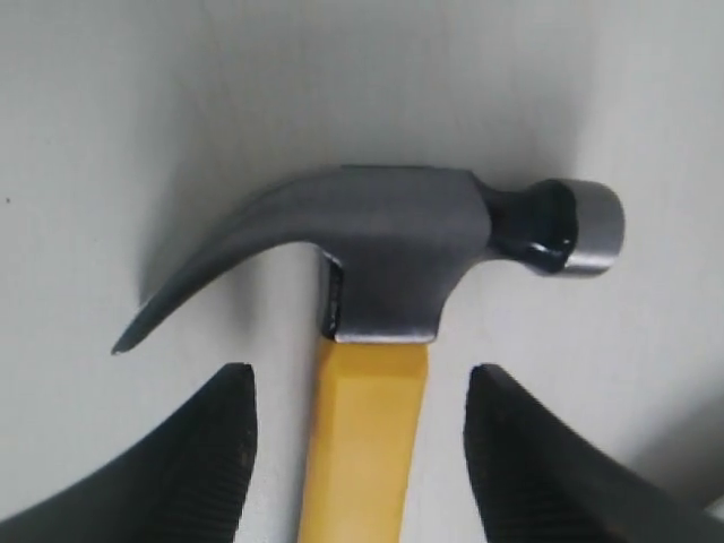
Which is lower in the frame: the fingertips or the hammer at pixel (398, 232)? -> the fingertips
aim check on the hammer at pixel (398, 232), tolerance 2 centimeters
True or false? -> false
